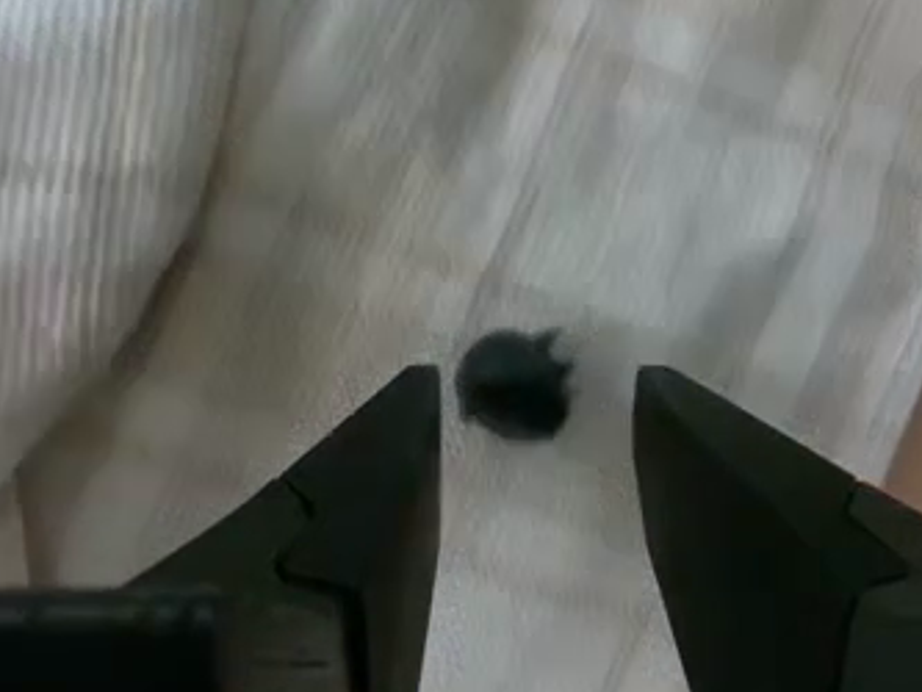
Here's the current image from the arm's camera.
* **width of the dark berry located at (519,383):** 1.5 cm
